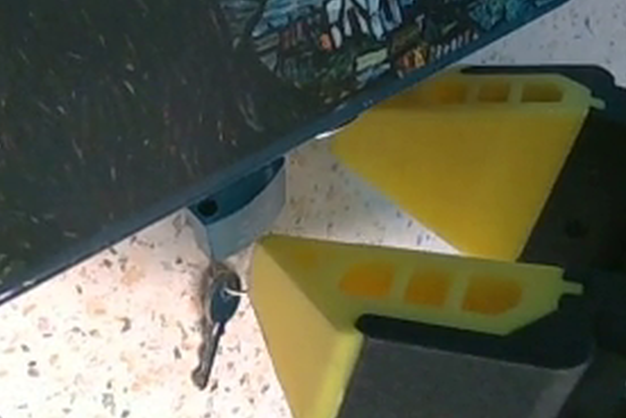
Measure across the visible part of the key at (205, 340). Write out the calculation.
Actual span ≈ 3.0 cm
Edges: (192, 381), (230, 267)
Apparent span = √((230 − 192)² + (381 − 267)²) = 120 px
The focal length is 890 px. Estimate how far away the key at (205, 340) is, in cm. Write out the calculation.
Distance from the camera = focal length × actual span / apparent span = 890 × 3.0 / 120 = 22.2 cm
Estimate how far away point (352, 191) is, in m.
0.259
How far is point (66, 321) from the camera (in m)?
0.201
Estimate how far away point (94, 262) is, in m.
0.205
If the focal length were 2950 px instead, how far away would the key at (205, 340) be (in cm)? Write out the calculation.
Distance from the camera = focal length × actual span / apparent span = 2950 × 3.0 / 120 = 73.8 cm
